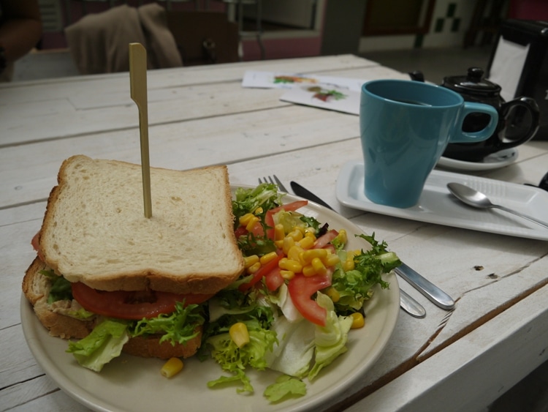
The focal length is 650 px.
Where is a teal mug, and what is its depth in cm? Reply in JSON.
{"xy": [411, 135], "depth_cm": 49.6}
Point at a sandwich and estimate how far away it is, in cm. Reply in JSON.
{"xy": [132, 258], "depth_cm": 39.4}
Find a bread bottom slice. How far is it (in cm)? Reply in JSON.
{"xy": [85, 326], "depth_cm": 36.5}
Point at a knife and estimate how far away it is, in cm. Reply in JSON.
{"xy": [401, 269], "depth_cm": 45.8}
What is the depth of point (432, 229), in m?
0.52
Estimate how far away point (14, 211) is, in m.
0.52
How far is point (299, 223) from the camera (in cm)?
45.9
